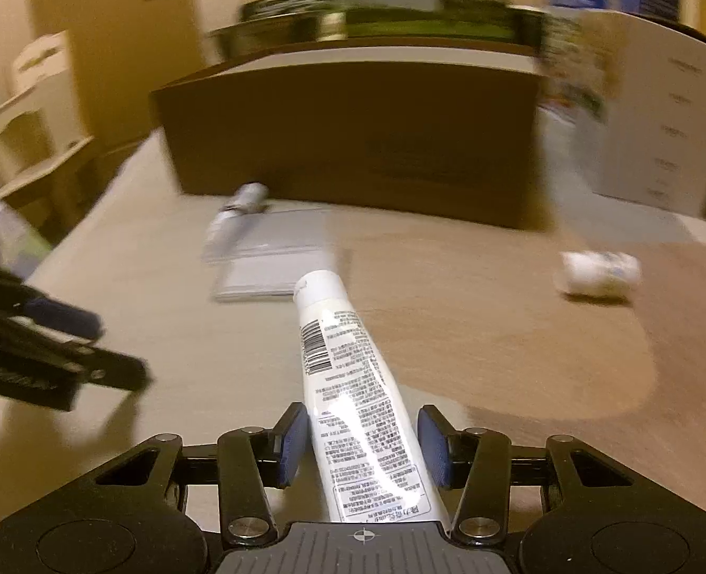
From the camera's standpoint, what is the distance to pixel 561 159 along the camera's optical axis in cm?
38.4

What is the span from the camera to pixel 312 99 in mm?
268

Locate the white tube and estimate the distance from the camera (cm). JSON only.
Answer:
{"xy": [349, 377], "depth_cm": 13.5}

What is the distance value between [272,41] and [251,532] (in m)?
0.671

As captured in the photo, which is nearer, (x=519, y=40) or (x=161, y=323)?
(x=161, y=323)

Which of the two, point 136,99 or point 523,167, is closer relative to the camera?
point 523,167

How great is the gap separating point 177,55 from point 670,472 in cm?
204.3

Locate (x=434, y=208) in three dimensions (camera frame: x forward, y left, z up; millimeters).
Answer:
(292, -62, 60)

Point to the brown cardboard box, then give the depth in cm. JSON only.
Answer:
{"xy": [354, 129], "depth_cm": 27.3}

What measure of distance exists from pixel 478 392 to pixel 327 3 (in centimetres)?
122.4

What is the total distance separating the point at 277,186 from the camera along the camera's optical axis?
1.091 feet

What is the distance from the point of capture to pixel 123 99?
5.115 feet

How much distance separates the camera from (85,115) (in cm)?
123.9

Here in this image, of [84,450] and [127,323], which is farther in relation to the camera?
[127,323]

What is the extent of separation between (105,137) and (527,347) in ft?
7.152

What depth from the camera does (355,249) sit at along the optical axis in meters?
0.269

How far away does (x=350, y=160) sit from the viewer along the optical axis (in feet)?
0.957

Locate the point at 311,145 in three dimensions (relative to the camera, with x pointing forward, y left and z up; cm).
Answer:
(29.4, 3.3, 11.1)

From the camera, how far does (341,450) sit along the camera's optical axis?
0.115m
